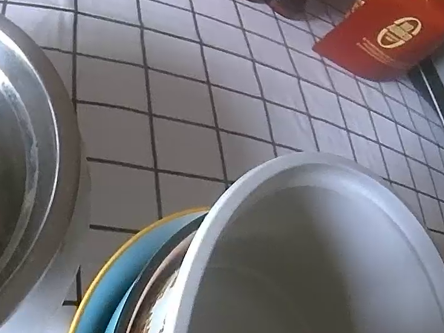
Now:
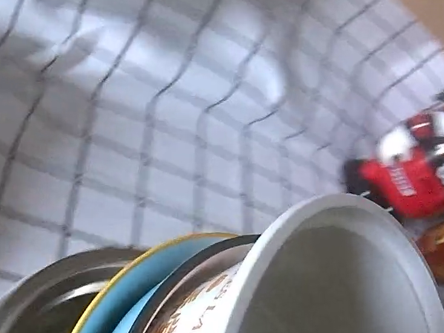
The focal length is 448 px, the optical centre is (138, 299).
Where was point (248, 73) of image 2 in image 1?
out of view
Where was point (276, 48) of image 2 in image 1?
out of view
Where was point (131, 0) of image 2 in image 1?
out of view
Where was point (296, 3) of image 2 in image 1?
out of view
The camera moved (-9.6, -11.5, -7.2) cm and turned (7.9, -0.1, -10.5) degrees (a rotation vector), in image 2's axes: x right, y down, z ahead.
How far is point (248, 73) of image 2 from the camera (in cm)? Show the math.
Same point in image 1: out of view, so can't triangulate
Estimated depth ≈ 34.2 cm
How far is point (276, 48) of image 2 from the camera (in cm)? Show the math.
Same point in image 1: out of view, so can't triangulate
Estimated depth ≈ 33.2 cm
